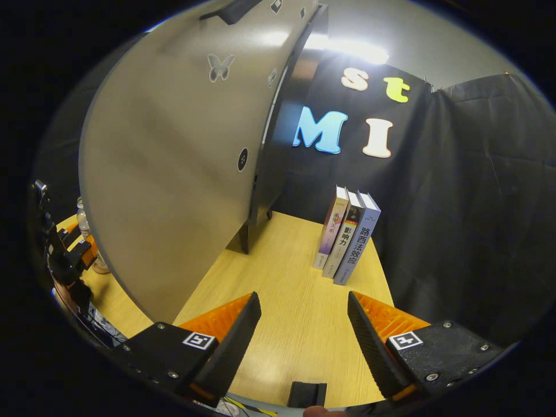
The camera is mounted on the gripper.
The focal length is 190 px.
### The spot at pixel column 247, row 196 vs the spot at pixel column 198, row 209: is the first one farther from the camera?
yes

### How far does the camera sit from the spot at pixel column 264, row 80?
235 millimeters

### Pick the nearer of the spot at pixel column 367, row 89 and the spot at pixel column 189, row 196.
the spot at pixel column 189, row 196

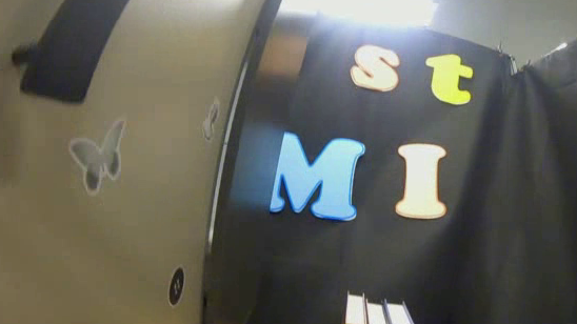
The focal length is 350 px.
### The spot at pixel column 143, row 55 vs the spot at pixel column 484, row 281: is the first one farther from the camera?
no

### How far does the camera sit from the spot at pixel column 320, row 260?
866 millimeters

### Pick the nearer of the spot at pixel column 160, row 274 and the spot at pixel column 137, row 95.
the spot at pixel column 137, row 95

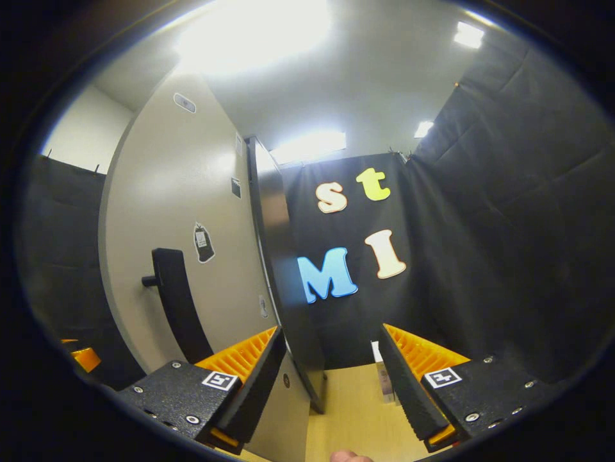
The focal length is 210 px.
### The spot at pixel column 301, row 299 vs the spot at pixel column 449, row 208: is the first one farther from the camera?
no

### How far does the camera sit from the spot at pixel column 277, row 272?
425 millimeters

### Pick the nearer of the spot at pixel column 266, row 314 and the spot at pixel column 439, row 337.
the spot at pixel column 266, row 314

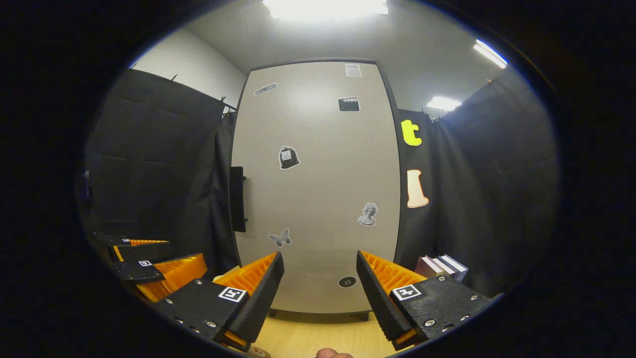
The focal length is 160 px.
### The spot at pixel column 429, row 158 vs the spot at pixel column 217, row 174: is the first one farther from the camera?
yes

### How far does the camera sit from the spot at pixel column 227, row 219?
764 millimeters

### Pick the nearer of the spot at pixel column 420, row 182 and the spot at pixel column 190, row 163.
the spot at pixel column 190, row 163

